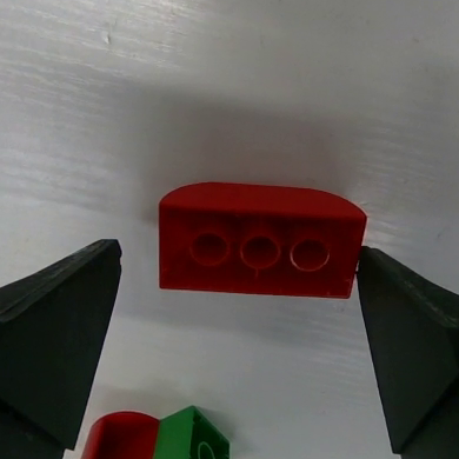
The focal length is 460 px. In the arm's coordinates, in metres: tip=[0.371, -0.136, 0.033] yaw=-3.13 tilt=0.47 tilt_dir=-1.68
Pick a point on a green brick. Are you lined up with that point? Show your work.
Green brick: at (192, 452)
Where the gripper would land: (235, 254)
Offset right in the picture ≈ -0.019 m
Offset up in the picture ≈ -0.100 m
Picture right, in the arm's axes = (cos(yaw), sin(yaw)) = (cos(-3.13), sin(-3.13)) = (-1.000, -0.012)
Picture up, in the arm's axes = (-sin(yaw), cos(yaw)) = (0.012, -1.000)
Move = offset right × picture right + offset up × picture up = -0.019 × (-1.000, -0.012) + (-0.100) × (0.012, -1.000) = (0.018, 0.100) m
New position = tip + move = (0.371, -0.136) + (0.018, 0.100) = (0.389, -0.036) m
Distance to move = √(0.018² + 0.100²) = 0.102 m
Lined up (within 0.02 m)? 0.102 ≥ 0.02, so no
